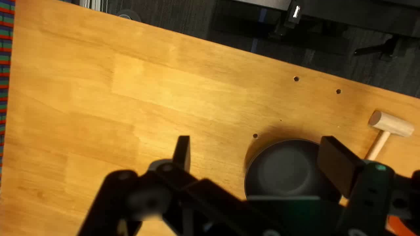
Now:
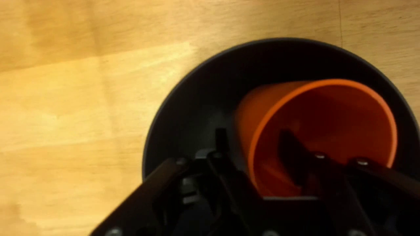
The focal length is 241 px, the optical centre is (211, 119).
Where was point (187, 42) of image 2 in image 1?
[245, 89]
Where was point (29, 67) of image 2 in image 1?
[169, 68]
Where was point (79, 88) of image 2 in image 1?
[189, 87]
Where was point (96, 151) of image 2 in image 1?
[183, 117]
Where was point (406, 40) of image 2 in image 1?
[330, 126]
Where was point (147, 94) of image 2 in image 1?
[218, 103]
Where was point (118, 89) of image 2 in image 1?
[206, 95]
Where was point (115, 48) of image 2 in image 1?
[213, 77]
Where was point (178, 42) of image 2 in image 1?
[241, 87]
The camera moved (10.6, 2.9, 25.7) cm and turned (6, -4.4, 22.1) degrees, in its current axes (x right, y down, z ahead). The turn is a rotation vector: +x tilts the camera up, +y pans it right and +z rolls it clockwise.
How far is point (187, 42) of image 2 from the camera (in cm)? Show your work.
Match in image 1: (245, 89)
Lens distortion: small
Without the rotation = (245, 89) rotated by (-6, 4.4, -22.1) degrees = (254, 99)
Disparity in x = 254 - 187 = 67 px
Pixels from centre = 254 - 211 = 43 px
Depth = (focal length × move right - pixels from centre × move ahead) / disparity = (241 × 10.6 - 43 × 25.7) / 67 = (2554.6 - 1105.1) / 67 = 1449.5 / 67 = 21.6 cm
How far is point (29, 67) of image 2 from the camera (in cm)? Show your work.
Match in image 1: (169, 68)
Lens distortion: small
Without the rotation = (169, 68) rotated by (-6, 4.4, -22.1) degrees = (177, 109)
Disparity in x = 177 - 29 = 148 px
Pixels from centre = 177 - 211 = -34 px
Depth = (focal length × move right - pixels from centre × move ahead) / disparity = (241 × 10.6 - (-34) × 25.7) / 148 = (2554.6 - (-873.8)) / 148 = 3428.4 / 148 = 23.2 cm
